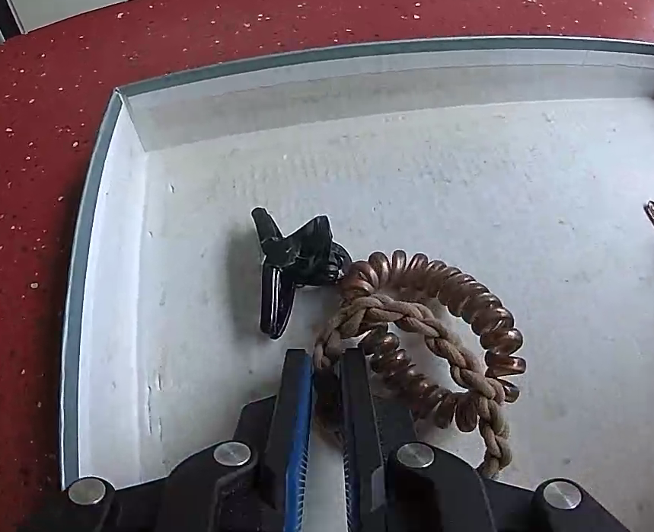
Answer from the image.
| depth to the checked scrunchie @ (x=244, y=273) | not in frame |
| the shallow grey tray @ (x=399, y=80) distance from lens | 17.7 centimeters |
